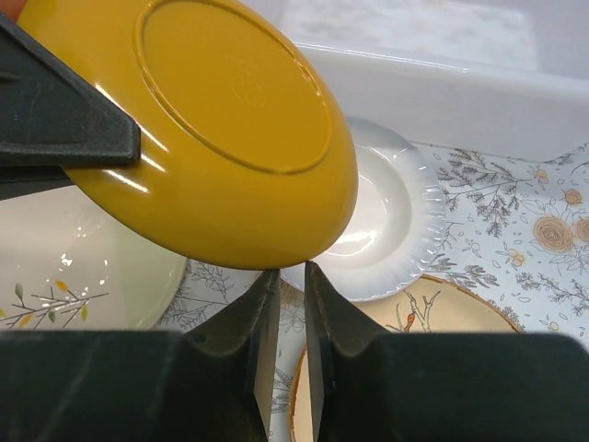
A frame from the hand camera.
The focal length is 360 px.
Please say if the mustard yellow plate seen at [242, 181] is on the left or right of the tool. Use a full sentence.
To reach the mustard yellow plate seen at [242, 181], the hand has to go left.
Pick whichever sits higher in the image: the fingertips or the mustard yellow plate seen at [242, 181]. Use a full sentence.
In the image, the mustard yellow plate seen at [242, 181] appears higher than the fingertips.
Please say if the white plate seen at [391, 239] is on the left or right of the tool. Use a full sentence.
To reach the white plate seen at [391, 239], the hand has to go right.
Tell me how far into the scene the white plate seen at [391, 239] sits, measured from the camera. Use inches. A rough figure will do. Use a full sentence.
The distance between the lens and the white plate seen at [391, 239] is 13 inches.
